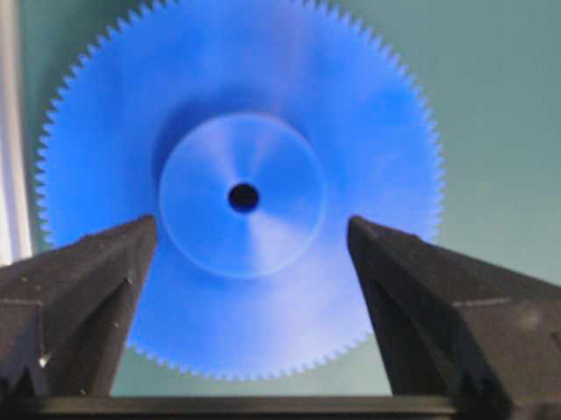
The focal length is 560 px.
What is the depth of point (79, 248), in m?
0.12
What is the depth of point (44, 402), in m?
0.09
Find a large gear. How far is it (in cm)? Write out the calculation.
Location: (243, 196)
Edges: (39, 189), (440, 189)
Size in pixels = 440 - 39 = 401 px
Real size ≈ 15.9 cm
Depth = focal length · real size / size in pixels = 560 · 15.9 / 401 = 22.2 cm
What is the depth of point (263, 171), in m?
0.21
